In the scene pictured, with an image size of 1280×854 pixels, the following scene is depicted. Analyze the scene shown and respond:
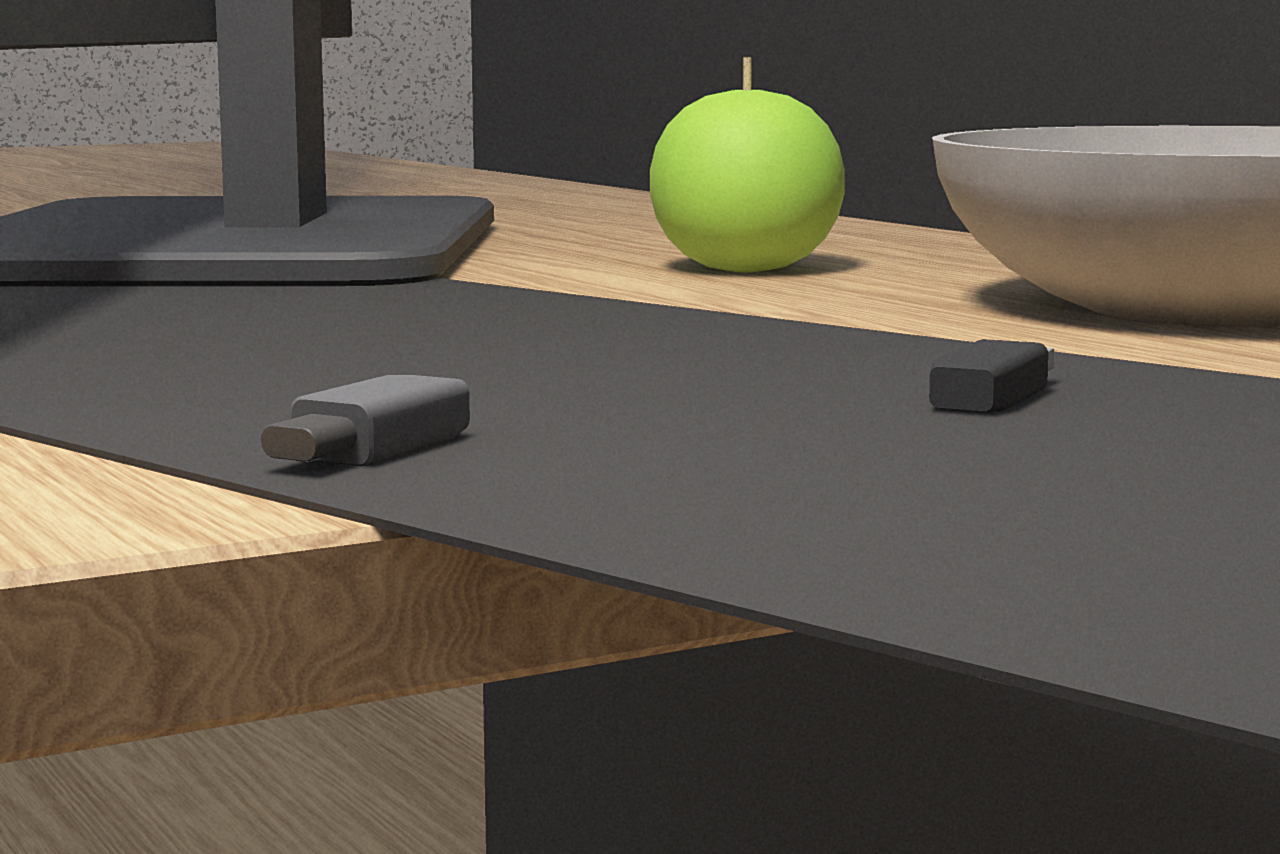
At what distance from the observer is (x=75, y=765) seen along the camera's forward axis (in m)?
2.52

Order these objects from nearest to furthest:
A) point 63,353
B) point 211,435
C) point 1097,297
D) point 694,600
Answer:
1. point 694,600
2. point 211,435
3. point 63,353
4. point 1097,297

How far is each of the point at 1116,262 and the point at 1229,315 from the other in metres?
0.04

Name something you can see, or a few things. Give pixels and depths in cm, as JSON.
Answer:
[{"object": "plug", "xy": [370, 420], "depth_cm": 37.1}]

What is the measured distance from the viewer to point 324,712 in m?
2.71

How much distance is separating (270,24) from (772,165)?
176 mm

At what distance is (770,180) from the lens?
0.65m

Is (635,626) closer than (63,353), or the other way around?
(635,626)

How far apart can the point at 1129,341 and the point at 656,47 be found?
0.84 metres

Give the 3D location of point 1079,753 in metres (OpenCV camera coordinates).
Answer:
(0.213, 0.159, 1.047)

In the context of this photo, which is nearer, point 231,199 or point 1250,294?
point 1250,294

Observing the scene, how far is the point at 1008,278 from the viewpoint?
0.66 metres

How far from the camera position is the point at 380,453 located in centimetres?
37.5

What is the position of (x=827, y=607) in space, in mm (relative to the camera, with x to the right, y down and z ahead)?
(25, 24, 283)

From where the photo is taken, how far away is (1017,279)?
65.8 centimetres

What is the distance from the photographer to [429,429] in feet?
1.27

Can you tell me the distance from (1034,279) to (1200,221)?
2.53 inches

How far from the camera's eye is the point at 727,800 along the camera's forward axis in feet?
4.42
